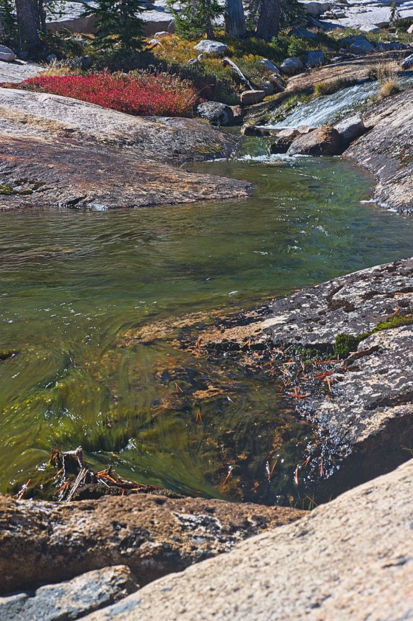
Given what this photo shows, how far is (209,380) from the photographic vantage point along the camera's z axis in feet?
13.6

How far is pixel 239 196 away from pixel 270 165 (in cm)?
402

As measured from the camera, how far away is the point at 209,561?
2025 millimetres

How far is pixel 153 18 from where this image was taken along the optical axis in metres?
41.8

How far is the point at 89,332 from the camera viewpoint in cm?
490

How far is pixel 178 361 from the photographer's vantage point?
171 inches

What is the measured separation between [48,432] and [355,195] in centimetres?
922

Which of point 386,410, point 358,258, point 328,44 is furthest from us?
point 328,44

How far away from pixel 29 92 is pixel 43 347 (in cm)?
1510

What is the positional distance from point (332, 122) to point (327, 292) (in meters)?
15.8

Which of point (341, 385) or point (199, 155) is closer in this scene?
point (341, 385)

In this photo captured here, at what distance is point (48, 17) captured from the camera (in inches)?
1481

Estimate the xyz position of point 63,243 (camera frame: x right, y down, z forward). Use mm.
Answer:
(-2320, -1092, 8094)

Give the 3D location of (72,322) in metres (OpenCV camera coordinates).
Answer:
(-1.37, 0.12, 5.11)

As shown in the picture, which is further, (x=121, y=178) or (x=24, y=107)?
(x=24, y=107)

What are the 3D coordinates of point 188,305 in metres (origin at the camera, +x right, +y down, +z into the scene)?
(-0.20, -0.05, 5.48)

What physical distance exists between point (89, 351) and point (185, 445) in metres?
1.45

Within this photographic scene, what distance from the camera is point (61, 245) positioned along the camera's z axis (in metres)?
7.99

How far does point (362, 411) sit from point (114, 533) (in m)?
2.09

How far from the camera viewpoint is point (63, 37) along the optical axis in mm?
33188

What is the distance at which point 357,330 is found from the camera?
14.3 ft

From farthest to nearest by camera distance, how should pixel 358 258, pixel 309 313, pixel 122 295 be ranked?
pixel 358 258
pixel 122 295
pixel 309 313

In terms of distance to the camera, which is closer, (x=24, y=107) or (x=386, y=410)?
(x=386, y=410)
